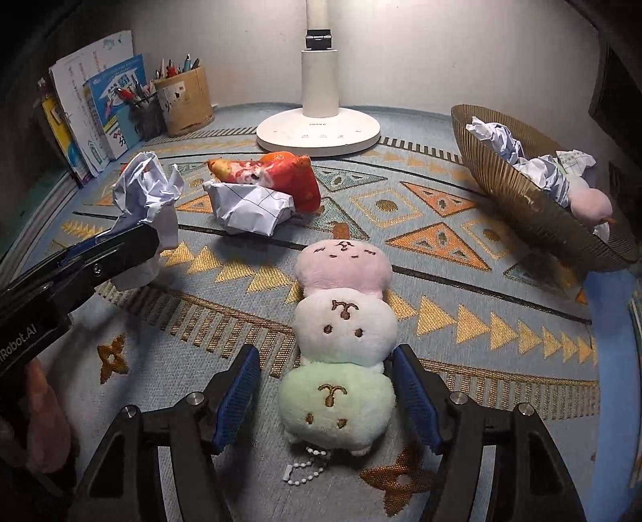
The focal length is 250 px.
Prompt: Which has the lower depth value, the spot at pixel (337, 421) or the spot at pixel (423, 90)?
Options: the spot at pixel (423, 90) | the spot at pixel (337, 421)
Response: the spot at pixel (337, 421)

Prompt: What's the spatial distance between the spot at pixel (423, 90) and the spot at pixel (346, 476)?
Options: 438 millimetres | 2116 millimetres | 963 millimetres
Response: 438 millimetres

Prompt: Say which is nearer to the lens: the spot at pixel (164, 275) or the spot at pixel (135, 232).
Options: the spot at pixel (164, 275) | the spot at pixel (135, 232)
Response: the spot at pixel (135, 232)

